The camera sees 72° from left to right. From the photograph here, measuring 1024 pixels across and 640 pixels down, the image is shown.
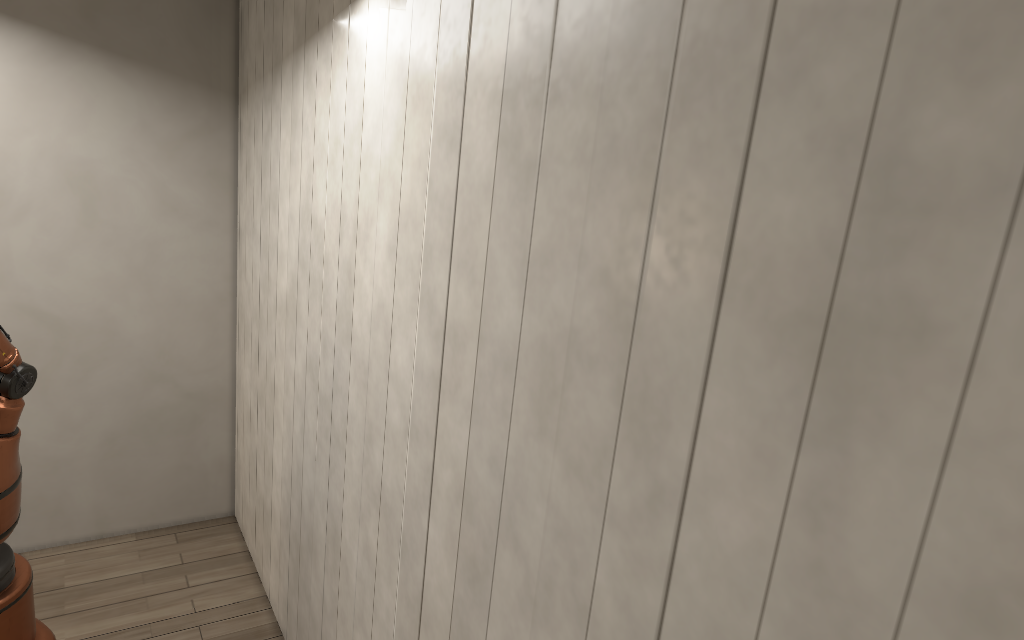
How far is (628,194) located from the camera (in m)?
0.971

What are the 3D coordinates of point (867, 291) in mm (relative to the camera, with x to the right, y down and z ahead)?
(342, -27, 685)

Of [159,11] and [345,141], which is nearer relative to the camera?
[345,141]

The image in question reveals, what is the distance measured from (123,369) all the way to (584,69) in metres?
2.866

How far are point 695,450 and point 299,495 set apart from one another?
1.960m

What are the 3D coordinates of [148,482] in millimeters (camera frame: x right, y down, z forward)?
(-1713, 766, 3352)

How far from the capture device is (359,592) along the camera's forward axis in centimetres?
200.6

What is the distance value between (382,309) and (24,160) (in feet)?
6.466

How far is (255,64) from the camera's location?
9.230 feet

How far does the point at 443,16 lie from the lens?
1.417m

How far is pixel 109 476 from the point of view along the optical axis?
10.679 ft

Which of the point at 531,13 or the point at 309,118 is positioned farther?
the point at 309,118

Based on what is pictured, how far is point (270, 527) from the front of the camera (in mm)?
2935

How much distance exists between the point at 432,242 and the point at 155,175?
2.081 m

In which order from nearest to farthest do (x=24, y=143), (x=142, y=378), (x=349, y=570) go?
(x=349, y=570)
(x=24, y=143)
(x=142, y=378)

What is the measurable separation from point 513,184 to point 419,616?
1037 mm

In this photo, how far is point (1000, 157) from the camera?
1.911 ft

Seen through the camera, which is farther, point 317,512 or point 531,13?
point 317,512

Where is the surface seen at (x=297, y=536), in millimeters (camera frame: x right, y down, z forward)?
(-774, 781, 2567)

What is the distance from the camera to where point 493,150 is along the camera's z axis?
4.178 ft

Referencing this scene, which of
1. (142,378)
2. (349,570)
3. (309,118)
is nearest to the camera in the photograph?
(349,570)

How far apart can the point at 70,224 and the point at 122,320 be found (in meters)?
0.452

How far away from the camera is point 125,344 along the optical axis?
3.141 metres
